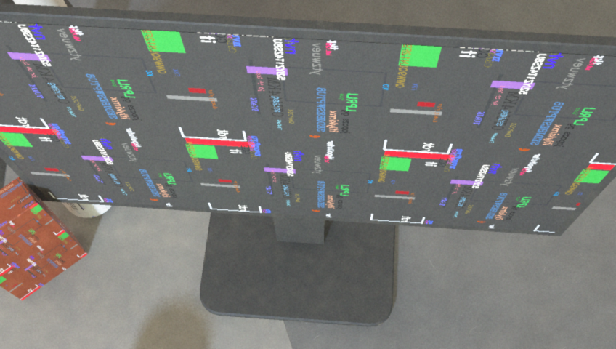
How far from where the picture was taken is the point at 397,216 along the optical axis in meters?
0.709

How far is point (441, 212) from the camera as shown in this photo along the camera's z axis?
2.265 ft

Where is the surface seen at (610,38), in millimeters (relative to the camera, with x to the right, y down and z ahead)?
(181, -81, 429)

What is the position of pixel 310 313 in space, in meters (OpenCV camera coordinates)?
(0.003, 0.156, 0.805)

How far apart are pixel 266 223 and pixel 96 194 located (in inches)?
8.34

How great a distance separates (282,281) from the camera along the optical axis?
2.693 feet

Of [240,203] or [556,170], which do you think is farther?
[240,203]

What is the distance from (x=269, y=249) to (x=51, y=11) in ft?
1.475

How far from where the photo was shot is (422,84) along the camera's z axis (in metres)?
0.481

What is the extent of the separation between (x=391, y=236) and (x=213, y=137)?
33.0cm

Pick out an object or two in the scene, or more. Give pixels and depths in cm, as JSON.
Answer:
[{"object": "monitor", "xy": [306, 139], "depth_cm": 56.9}]

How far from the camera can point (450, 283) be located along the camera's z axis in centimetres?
82.7

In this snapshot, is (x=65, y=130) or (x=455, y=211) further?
(x=455, y=211)

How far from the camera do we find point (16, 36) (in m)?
0.466

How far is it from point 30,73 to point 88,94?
42mm

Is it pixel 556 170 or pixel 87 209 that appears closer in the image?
pixel 556 170

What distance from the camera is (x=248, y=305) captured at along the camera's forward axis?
2.657ft

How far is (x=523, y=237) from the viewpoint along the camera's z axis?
0.848m
